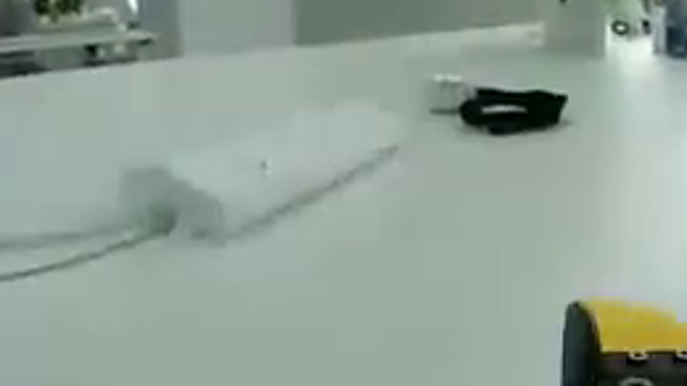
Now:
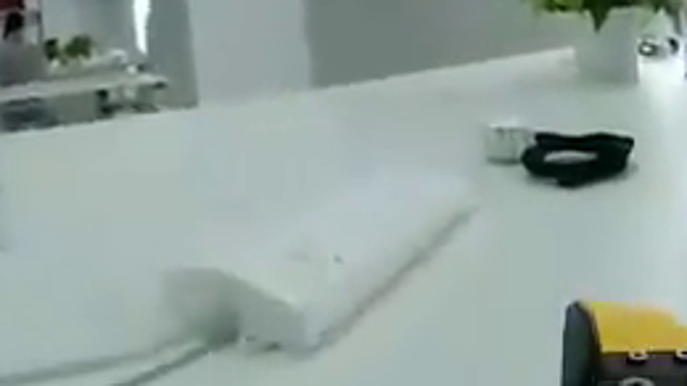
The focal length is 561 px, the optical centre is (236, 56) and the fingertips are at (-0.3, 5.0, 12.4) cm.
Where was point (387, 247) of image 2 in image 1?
[313, 164]
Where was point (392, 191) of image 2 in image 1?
[331, 125]
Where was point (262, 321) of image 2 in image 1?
[194, 212]
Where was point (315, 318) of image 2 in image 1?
[237, 212]
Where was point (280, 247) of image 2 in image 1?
[218, 156]
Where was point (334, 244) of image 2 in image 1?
[263, 155]
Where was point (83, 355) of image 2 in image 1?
[45, 233]
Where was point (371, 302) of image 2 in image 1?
[293, 206]
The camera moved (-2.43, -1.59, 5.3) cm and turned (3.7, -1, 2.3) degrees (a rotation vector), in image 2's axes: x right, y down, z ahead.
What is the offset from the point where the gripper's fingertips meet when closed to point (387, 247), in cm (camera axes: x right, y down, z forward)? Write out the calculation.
Match in image 1: (313, 164)
Lens distortion: too large to triangulate
Estimated depth: about 27.7 cm
Right of the camera: about 8.0 cm
Down from the camera: about 10.1 cm
Offset = (right, down, depth) - fingertips = (8.0, 10.1, 27.7) - (-0.3, 5.0, 12.4) = (8.3, 5.1, 15.3) cm
Between the fingers? no
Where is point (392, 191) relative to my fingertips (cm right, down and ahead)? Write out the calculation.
Match in image 1: (331, 125)
Lens distortion: too large to triangulate
Estimated depth: about 35.2 cm
Right of the camera: about 10.3 cm
Down from the camera: about 8.9 cm
Offset = (right, down, depth) - fingertips = (10.3, 8.9, 35.2) - (-0.3, 5.0, 12.4) = (10.6, 3.9, 22.8) cm
Between the fingers? no
